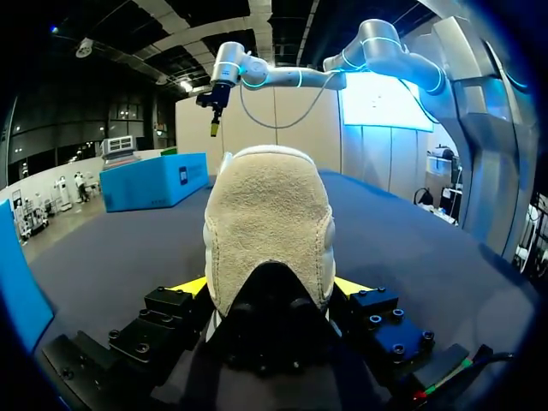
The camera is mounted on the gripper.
How much farther off is the spot at <351, 116> than the fuzzy heel collar at <267, 215>?
A) 6906 mm
B) 3333 mm
C) 14311 mm
D) 1608 mm
D)
Which of the spot at <178, 204> and the spot at <419, 197> is at the front, depth-wise?
A) the spot at <178, 204>
B) the spot at <419, 197>
A)
So how far away from us is the spot at <247, 216> in this picture?
A) 45 mm
B) 91 mm
B)
whether the spot at <128, 241> is farther from the viewer than the spot at <154, 302>
A) No
B) Yes
B)
Guess how far the spot at <314, 96> is from the lens.
A) 1901 mm
B) 3939 mm
A)
